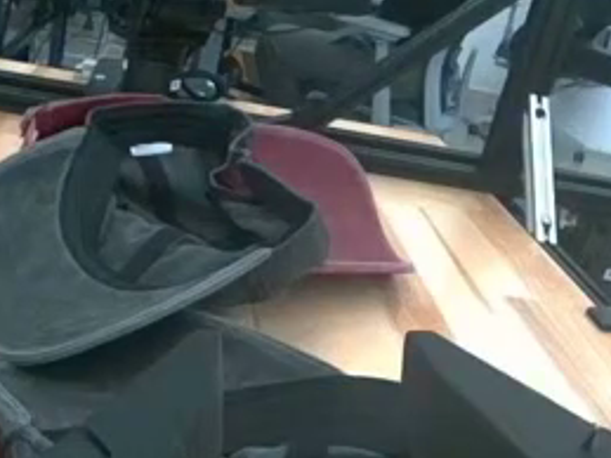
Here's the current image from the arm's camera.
Prompt: is the spot at <536, 437> behind the spot at <267, 197> depth-wise
Options: Yes | No
Response: No

Prompt: Quick one: the spot at <161, 324> or the spot at <270, 442>, which is farther out from the camera?
Options: the spot at <161, 324> | the spot at <270, 442>
Response: the spot at <161, 324>

Prompt: camera to the spot at <232, 277> distance pls
Options: 23.4 in | 54.2 in | 35.6 in | 15.4 in
Response: 15.4 in

Prompt: Let me check the distance from the spot at <536, 437> to the spot at <161, 324>.
Options: 12.8 in | 3.8 in | 2.1 in | 7.0 in
Response: 12.8 in

Prompt: Is the spot at <34, 395> less than 7.8 in from the camera?
Options: No | Yes
Response: No

